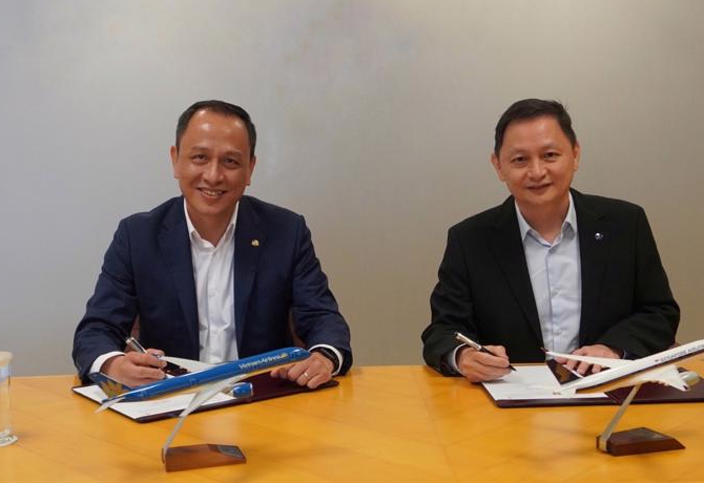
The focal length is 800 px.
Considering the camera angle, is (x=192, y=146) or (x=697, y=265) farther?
(x=697, y=265)

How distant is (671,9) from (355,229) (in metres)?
2.34

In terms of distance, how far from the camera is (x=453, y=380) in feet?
8.50

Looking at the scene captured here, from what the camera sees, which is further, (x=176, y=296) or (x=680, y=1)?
(x=680, y=1)

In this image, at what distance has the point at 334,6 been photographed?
4.74 meters

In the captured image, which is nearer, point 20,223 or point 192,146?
point 192,146

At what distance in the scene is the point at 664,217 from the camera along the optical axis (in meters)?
4.90

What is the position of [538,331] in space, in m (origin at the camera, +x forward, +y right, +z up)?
(3.01, 0.71, -0.34)

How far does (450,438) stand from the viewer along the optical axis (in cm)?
202

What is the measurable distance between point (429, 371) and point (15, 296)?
10.3ft

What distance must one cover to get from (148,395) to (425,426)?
0.73 metres

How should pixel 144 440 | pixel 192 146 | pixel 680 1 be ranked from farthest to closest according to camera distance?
pixel 680 1, pixel 192 146, pixel 144 440

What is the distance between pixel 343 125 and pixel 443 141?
24.5 inches

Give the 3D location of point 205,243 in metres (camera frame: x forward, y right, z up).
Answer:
(3.19, -0.58, -0.01)

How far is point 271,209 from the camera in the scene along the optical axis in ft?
10.8

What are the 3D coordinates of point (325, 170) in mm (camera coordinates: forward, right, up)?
(4890, -164, 436)

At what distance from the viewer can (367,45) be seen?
478 centimetres

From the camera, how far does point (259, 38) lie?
4776mm

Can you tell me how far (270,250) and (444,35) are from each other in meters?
2.23

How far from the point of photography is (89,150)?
480 cm

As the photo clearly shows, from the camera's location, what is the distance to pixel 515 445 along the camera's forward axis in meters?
1.95

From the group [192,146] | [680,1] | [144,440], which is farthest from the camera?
[680,1]

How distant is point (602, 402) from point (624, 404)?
1.15 ft
